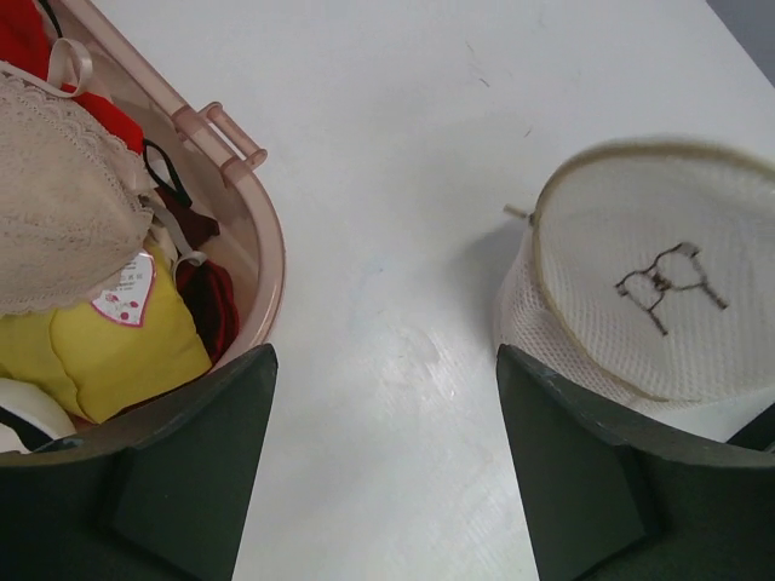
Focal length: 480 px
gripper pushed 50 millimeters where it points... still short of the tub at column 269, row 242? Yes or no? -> yes
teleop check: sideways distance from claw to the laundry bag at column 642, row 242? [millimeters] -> 132 millimeters to the right
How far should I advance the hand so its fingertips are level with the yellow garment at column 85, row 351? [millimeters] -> around 81 millimeters
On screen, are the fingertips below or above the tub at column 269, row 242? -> below
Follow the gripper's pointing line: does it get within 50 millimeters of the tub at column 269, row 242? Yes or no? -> no
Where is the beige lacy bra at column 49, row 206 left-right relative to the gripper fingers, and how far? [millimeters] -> 185 millimeters to the left
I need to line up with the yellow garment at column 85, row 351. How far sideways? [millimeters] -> 192 millimeters to the left
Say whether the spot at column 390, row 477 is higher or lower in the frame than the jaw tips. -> lower
